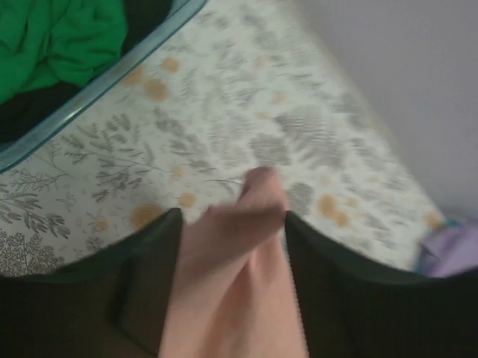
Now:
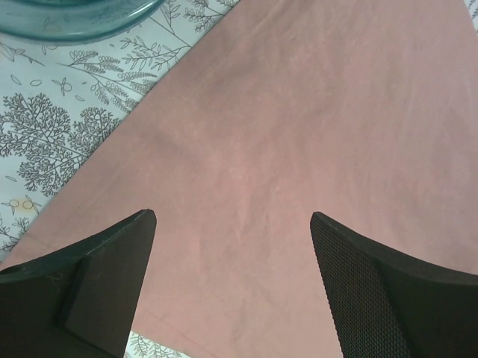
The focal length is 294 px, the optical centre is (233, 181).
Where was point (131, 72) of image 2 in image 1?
[16, 193]
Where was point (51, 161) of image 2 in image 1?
out of view
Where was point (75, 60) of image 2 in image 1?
out of view
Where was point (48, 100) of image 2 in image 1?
out of view
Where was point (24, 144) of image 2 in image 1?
out of view
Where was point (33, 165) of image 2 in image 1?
out of view
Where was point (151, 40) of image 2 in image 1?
[36, 171]
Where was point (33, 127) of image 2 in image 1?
out of view
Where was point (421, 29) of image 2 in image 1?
[256, 161]
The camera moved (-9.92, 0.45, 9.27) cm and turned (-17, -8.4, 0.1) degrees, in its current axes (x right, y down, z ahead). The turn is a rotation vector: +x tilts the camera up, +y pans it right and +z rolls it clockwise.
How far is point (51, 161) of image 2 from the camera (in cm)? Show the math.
In image 1: out of view, so can't triangulate
Depth ≈ 22.4 cm
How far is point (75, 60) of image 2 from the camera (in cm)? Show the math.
In image 1: out of view, so can't triangulate
Depth ≈ 21.1 cm
